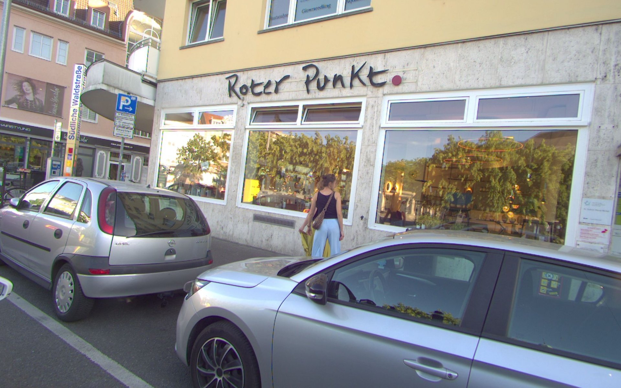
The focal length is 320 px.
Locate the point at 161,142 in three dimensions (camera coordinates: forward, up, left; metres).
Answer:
(10.01, 1.82, 4.71)

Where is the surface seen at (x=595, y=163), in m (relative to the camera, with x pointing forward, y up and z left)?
(4.69, 0.56, -4.17)

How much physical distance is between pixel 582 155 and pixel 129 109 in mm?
8943

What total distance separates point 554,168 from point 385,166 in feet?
16.8

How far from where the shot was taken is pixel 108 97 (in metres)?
9.89

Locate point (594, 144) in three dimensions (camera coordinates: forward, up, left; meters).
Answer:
(4.71, 0.83, -4.17)

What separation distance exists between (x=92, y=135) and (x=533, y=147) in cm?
2709

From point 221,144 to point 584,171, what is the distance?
46.0 feet

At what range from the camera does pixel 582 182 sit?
4793 millimetres

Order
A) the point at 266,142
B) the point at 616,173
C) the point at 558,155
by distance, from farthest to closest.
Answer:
the point at 266,142 > the point at 558,155 > the point at 616,173

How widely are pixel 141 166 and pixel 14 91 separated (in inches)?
338

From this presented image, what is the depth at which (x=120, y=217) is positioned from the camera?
10.9 feet

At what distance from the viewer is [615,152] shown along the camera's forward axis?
458 cm

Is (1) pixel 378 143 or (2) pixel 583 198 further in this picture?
(1) pixel 378 143

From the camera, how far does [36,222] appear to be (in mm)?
3675

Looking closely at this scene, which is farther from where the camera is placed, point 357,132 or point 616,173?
point 357,132

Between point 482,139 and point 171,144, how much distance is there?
29.4ft

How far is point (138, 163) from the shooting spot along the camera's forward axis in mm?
25582

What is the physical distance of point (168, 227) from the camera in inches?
142

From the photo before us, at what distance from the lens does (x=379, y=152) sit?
6.41 m

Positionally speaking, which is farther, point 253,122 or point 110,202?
point 253,122

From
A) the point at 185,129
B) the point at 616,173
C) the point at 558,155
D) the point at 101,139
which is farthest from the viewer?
the point at 101,139

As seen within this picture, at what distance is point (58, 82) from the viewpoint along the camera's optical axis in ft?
72.9
